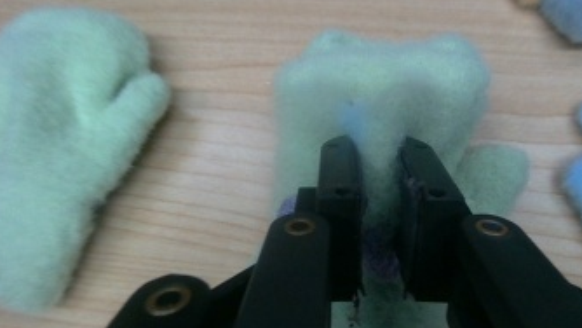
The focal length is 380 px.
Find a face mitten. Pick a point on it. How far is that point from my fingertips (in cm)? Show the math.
Where the fingertips would meet: at (365, 173), depth: about 11.2 cm
Face mitten: at (74, 98), depth: about 14.0 cm
Forward = object depth - fingertip depth = 14.0 - 11.2 = 2.8 cm
Right of the fingertips: about -10.6 cm
Down from the fingertips: about -2.6 cm
Distance = sqrt(forward^2 + right^2 + down^2) = sqrt(2.8^2 + (-10.6)^2 + (-2.6)^2) = 11.3 cm
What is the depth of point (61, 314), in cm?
12.5
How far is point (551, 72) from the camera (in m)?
0.150
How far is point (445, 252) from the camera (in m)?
0.070
